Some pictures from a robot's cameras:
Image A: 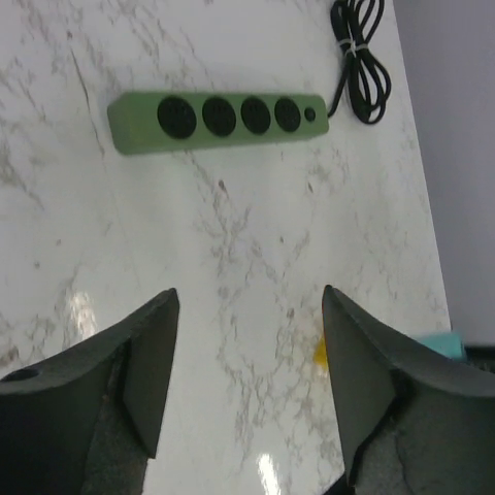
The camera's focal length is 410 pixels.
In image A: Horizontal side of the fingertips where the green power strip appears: left
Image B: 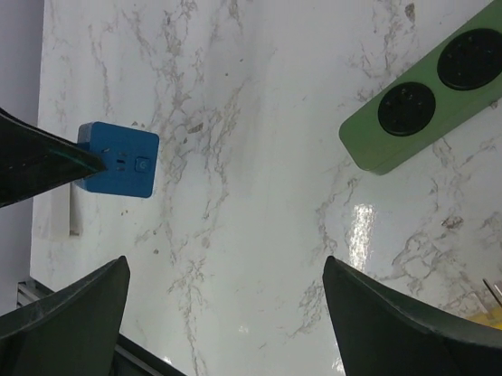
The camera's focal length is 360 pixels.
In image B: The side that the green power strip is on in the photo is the right.
